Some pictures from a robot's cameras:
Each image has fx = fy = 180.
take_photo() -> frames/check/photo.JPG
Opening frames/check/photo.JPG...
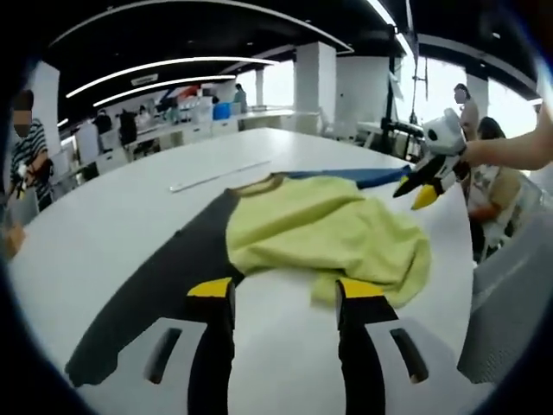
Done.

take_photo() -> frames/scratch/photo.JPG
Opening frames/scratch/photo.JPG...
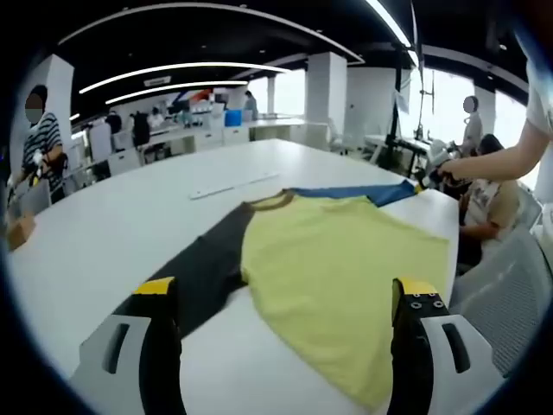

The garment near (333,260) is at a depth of 27.2 cm.
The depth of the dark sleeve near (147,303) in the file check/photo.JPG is 14.1 cm.
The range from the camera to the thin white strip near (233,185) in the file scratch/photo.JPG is 52.2 cm.
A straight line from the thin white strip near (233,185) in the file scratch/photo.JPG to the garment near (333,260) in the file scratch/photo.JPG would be 36.4 cm long.
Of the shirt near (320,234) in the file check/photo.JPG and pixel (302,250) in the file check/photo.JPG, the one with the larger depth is the shirt near (320,234) in the file check/photo.JPG.
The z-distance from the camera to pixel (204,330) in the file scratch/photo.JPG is 16.4 cm.
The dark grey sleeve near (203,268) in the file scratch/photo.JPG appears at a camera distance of 25.0 cm.
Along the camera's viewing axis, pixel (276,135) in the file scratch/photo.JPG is 288.8 cm out.
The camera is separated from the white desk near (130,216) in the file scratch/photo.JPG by 36.1 cm.
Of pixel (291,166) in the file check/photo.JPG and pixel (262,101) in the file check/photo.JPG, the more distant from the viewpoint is pixel (262,101) in the file check/photo.JPG.
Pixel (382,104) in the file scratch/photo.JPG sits 343.4 cm from the camera.
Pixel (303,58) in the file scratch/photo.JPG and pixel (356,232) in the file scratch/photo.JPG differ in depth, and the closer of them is pixel (356,232) in the file scratch/photo.JPG.
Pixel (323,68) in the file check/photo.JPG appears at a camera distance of 320.7 cm.
